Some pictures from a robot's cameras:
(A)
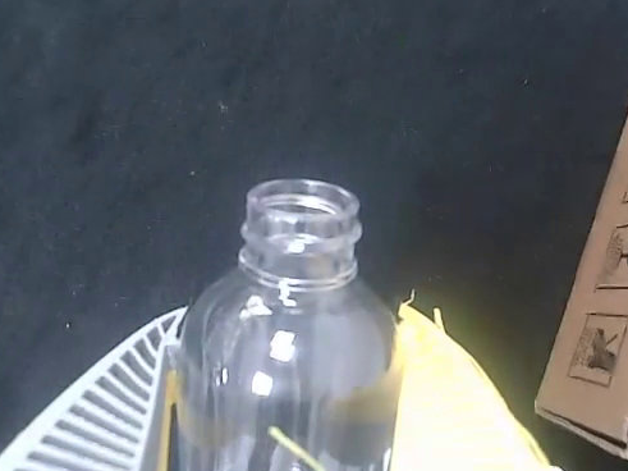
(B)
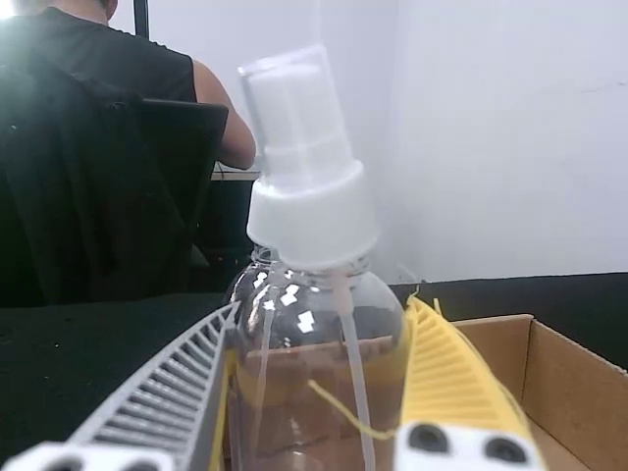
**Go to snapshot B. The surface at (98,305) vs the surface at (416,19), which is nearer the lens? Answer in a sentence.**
From the camera's viewpoint, the closer of the surface at (98,305) and the surface at (416,19) is the surface at (98,305).

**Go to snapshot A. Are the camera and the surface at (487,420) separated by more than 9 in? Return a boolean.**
false

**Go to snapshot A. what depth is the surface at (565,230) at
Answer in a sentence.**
In camera coordinates, the surface at (565,230) has a depth of 8.6 in.

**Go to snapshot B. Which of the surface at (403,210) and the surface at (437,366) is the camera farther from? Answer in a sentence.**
Out of the surface at (403,210) and the surface at (437,366), the one further from the camera is the surface at (403,210).

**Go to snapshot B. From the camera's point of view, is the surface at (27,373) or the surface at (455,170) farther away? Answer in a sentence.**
Comparing the surface at (27,373) and the surface at (455,170), the more distant object is the surface at (455,170).

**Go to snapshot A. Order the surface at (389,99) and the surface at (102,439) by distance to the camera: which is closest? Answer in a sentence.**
Of the surface at (389,99) and the surface at (102,439), the shallower in depth is the surface at (102,439).

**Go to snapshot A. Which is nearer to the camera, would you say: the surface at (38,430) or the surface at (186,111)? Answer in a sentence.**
In the depth comparison of the surface at (38,430) and the surface at (186,111), the closer one is the surface at (38,430).

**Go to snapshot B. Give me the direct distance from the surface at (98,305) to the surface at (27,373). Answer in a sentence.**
The surface at (98,305) and the surface at (27,373) are 4.0 in apart.

